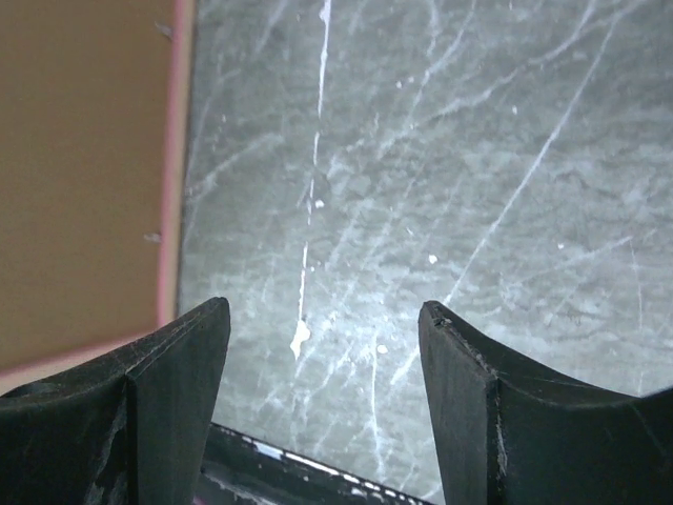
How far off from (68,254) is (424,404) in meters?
0.335

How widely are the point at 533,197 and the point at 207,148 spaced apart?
0.304 metres

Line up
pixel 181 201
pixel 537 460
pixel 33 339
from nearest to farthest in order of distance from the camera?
pixel 537 460 → pixel 33 339 → pixel 181 201

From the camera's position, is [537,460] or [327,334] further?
[327,334]

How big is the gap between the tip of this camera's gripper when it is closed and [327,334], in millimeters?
288

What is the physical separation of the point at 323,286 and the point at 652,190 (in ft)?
0.885

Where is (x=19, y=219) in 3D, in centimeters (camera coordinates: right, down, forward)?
(-24.5, -2.6, 35.1)

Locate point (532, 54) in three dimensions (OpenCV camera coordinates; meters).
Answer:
(0.144, -0.146, 0.331)

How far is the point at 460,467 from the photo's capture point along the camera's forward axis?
0.098 metres

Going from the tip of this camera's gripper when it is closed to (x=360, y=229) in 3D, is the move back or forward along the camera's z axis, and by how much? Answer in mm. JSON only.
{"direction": "forward", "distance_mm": 254}

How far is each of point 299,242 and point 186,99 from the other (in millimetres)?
182

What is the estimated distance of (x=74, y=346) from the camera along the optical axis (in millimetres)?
412

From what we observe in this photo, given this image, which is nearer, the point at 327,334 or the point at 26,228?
the point at 26,228

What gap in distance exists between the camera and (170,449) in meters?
0.098

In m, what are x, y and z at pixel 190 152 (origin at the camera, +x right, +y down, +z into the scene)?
(-0.147, -0.101, 0.461)

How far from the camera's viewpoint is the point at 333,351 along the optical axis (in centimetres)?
43.1

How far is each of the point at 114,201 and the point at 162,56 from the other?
0.469 feet

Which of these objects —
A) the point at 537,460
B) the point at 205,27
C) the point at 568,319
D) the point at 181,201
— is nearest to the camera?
the point at 537,460

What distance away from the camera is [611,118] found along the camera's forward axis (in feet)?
1.042

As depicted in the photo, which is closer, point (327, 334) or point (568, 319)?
point (568, 319)

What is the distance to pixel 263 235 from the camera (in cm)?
44.2

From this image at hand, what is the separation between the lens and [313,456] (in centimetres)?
45.8

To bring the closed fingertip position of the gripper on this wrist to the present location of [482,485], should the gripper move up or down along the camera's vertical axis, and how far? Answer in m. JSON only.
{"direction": "down", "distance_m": 0.024}

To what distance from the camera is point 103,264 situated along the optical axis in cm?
42.0

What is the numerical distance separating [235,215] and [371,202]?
14.3cm

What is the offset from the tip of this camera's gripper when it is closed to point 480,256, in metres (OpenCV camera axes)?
(0.120, -0.015, 0.217)

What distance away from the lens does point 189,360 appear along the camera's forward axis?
0.110 m
